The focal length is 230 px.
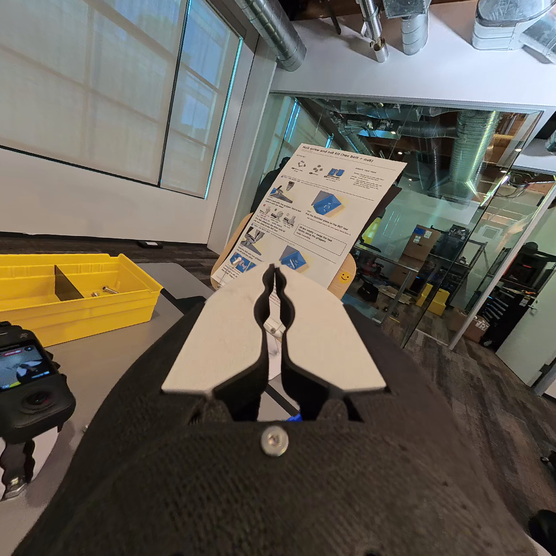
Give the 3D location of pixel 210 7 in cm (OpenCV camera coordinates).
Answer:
(-74.7, -300.5, 258.8)

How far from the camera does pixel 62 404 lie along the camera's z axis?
20.6 centimetres

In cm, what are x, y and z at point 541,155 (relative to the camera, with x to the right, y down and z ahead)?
(300.1, -139.5, 266.1)

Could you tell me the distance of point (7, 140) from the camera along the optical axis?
1.924 meters

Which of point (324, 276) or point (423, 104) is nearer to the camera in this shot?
point (324, 276)

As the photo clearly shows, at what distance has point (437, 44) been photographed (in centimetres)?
212.2

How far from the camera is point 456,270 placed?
16.255 feet

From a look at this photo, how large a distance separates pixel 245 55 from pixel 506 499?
15.763 ft

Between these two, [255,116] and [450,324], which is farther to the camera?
[450,324]

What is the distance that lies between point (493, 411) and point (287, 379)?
122.01 inches

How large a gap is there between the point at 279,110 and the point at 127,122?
200.1 cm

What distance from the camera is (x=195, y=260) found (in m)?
3.176

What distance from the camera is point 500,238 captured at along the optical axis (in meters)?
3.727

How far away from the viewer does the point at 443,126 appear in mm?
3432

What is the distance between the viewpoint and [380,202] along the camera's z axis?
477 millimetres

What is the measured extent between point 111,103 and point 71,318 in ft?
9.455

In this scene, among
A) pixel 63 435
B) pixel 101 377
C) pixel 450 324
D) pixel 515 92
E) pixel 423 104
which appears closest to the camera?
pixel 63 435

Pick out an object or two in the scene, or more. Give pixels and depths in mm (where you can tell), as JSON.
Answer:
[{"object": "dark divider", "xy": [64, 287], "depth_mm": 526}, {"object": "printed instruction sheet", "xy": [318, 216], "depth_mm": 522}, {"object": "small nut", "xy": [95, 294]}, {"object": "yellow bin", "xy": [99, 313], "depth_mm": 477}]
